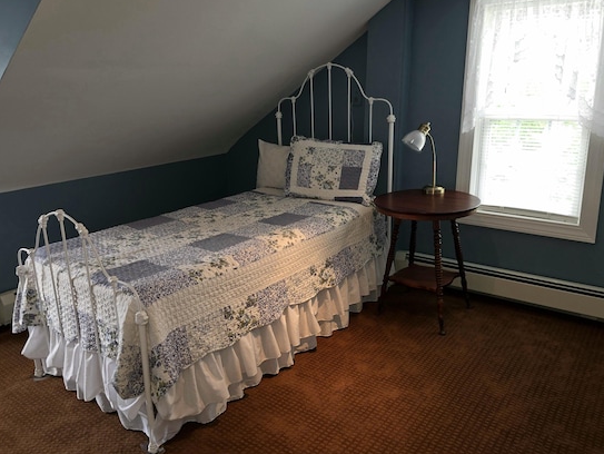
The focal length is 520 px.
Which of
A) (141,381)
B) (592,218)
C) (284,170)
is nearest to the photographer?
(141,381)

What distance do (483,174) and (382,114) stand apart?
2.57 ft

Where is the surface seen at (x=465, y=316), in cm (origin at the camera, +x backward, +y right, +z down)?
(-322, 101, 55)

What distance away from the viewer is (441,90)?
3.35 m

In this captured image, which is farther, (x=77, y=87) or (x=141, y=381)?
(x=77, y=87)

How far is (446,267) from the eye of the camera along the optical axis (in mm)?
3553

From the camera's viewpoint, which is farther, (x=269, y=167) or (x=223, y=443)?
(x=269, y=167)

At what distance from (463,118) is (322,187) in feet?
3.27

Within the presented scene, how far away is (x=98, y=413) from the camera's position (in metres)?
2.37

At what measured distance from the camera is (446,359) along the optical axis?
2.75 meters

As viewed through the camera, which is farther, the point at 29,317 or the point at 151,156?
the point at 151,156

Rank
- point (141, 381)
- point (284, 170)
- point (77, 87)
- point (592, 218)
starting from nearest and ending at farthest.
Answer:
point (141, 381), point (77, 87), point (592, 218), point (284, 170)

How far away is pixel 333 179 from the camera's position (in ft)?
11.0

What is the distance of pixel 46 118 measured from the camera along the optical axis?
2.60 metres

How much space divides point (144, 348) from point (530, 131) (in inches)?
97.4

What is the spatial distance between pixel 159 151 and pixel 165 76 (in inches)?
38.5

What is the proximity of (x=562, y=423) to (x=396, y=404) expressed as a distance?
2.31 ft

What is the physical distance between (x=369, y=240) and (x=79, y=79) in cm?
189

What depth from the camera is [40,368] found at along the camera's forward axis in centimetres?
266

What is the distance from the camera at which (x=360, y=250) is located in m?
3.21

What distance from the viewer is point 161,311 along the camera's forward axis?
2060 mm

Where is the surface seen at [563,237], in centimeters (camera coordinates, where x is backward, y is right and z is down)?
(-308, 155, 6)

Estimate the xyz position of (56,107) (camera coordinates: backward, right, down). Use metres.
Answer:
(-2.55, -1.22, -0.59)
